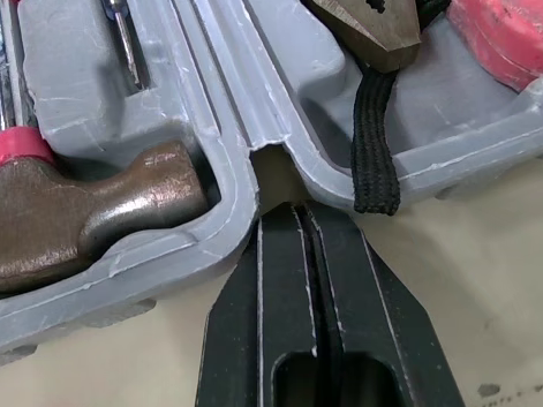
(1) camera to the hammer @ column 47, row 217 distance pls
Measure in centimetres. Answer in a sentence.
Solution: In camera coordinates, the hammer @ column 47, row 217 has a depth of 8.9 cm.
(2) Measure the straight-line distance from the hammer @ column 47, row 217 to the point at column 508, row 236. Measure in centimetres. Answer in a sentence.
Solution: The vector from the hammer @ column 47, row 217 to the point at column 508, row 236 has a length of 9.6 cm.
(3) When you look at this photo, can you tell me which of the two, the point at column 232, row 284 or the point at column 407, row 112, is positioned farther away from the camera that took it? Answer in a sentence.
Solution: Measured from the camera, the farther of the point at column 232, row 284 and the point at column 407, row 112 is the point at column 407, row 112.
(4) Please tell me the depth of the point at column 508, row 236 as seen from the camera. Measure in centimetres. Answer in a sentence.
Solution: The estimated depth of the point at column 508, row 236 from the camera is 9.8 cm.
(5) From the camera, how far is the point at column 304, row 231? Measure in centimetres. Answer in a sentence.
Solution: The camera depth at the point at column 304, row 231 is 8.8 cm.
